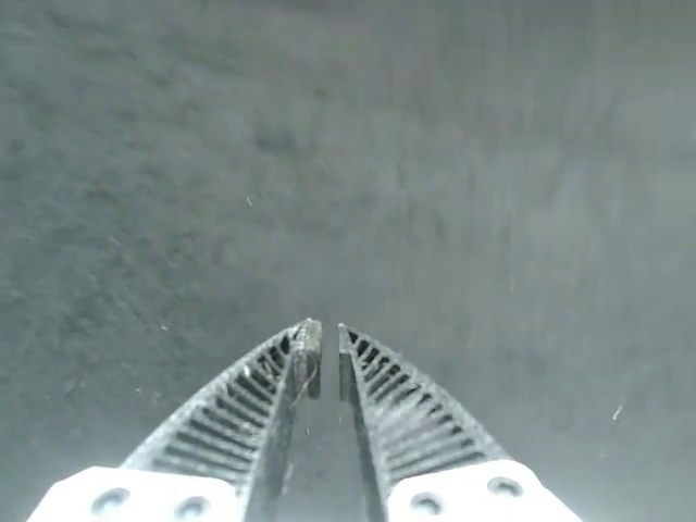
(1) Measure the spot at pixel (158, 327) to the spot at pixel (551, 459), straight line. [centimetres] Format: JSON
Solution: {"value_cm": 13.2}
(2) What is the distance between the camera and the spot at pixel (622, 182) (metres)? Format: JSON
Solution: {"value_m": 0.192}
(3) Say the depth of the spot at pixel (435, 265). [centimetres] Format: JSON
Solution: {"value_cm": 17.3}
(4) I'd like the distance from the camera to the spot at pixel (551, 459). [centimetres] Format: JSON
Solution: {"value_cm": 15.5}
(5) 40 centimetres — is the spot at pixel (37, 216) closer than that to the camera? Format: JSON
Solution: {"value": true}
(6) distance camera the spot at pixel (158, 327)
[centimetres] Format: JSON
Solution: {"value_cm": 16.2}
